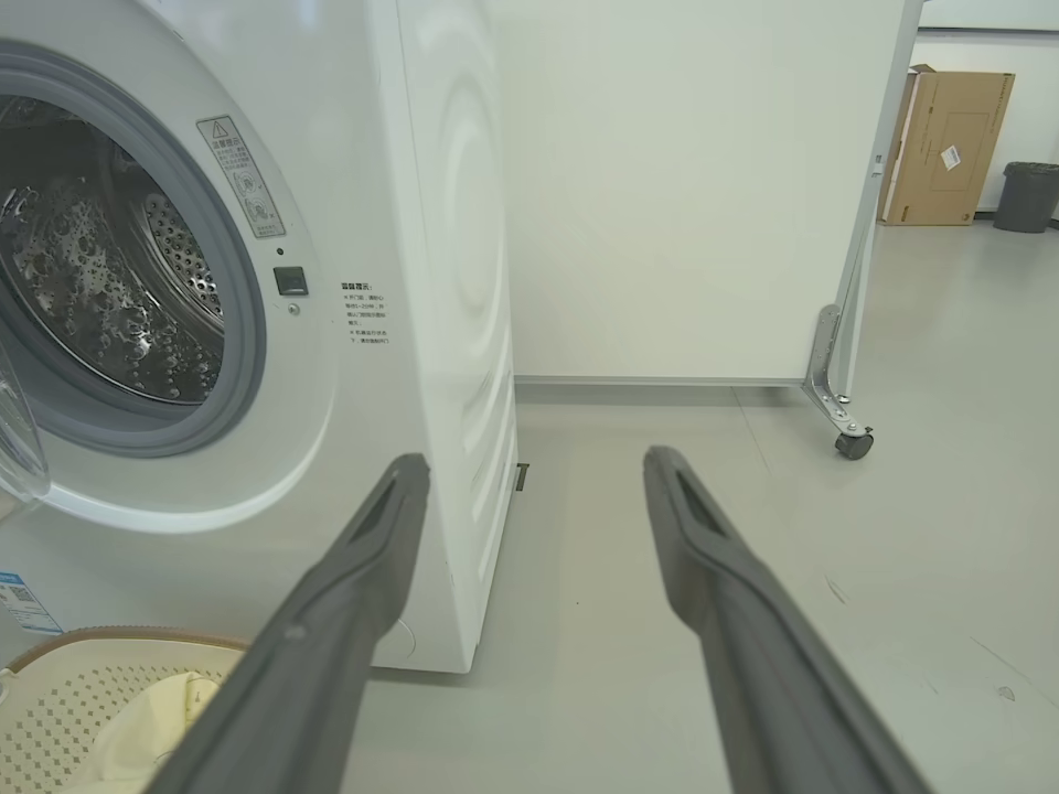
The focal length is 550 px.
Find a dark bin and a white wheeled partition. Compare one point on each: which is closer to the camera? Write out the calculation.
Dark bin: at (1030, 194), depth: about 245.0 cm
White wheeled partition: at (848, 332), depth: about 102.3 cm
Depths: 102.3 < 245.0
Answer: white wheeled partition
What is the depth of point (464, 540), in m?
0.545
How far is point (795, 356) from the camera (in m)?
1.044
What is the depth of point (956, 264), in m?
1.988
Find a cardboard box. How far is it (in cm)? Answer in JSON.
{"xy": [942, 145], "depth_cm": 242.7}
